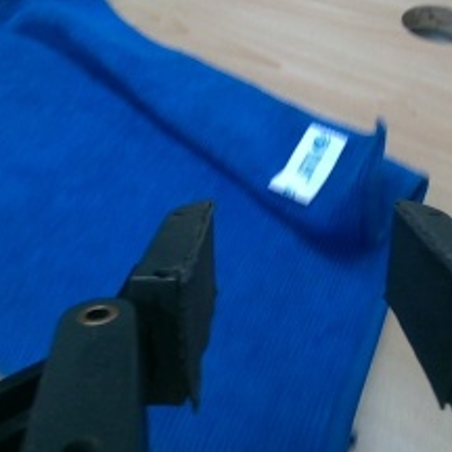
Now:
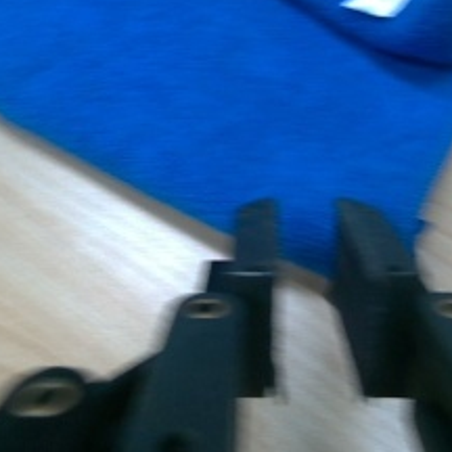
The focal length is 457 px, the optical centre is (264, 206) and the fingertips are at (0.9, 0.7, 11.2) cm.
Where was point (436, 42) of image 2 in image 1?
[357, 223]
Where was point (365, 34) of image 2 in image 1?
[289, 212]
